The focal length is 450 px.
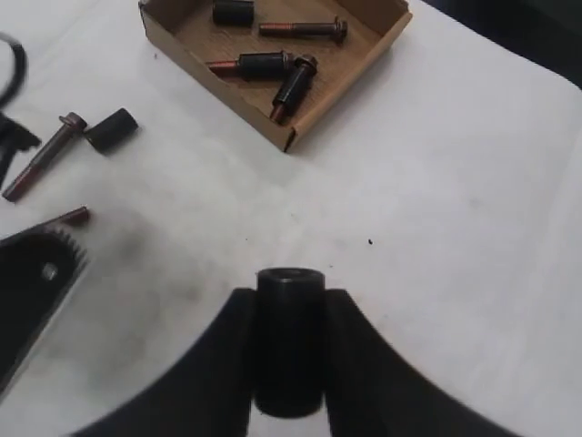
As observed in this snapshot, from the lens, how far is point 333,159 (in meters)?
0.355

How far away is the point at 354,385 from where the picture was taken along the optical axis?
0.256ft

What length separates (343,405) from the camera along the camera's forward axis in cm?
9.4

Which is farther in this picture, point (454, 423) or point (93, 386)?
point (93, 386)

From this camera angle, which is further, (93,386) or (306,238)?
(306,238)

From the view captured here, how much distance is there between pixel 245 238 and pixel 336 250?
0.068m

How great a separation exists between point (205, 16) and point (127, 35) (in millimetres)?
66

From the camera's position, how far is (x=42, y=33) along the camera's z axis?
35.1cm

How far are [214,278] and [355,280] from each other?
0.101 m

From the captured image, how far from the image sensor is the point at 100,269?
0.301 meters

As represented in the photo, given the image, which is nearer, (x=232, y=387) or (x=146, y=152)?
(x=232, y=387)

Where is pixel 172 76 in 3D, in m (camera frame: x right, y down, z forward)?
(-0.096, -0.098, 0.356)

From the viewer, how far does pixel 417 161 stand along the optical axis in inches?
14.41

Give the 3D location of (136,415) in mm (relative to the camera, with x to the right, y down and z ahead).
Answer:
(-23, 32, 67)

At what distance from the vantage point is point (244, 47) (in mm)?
374

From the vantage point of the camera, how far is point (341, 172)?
352 mm

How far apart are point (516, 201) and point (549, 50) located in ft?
0.557

